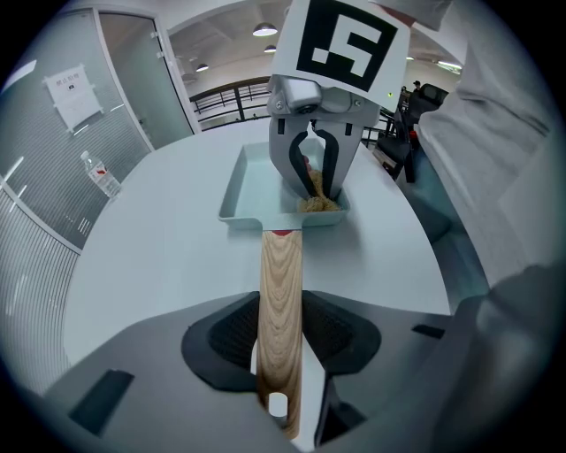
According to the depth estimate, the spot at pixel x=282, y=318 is 8.8 cm from the camera.
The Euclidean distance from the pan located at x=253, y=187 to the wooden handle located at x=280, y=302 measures 19.6 cm.
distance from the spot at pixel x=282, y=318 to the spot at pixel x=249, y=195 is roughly 19.0 cm
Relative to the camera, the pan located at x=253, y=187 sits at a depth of 23.3 cm.
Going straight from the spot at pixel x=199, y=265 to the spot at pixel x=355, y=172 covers 32.4 cm.
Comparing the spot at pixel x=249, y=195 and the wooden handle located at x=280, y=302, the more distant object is the spot at pixel x=249, y=195.
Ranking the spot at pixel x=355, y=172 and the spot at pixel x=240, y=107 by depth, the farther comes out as the spot at pixel x=240, y=107.
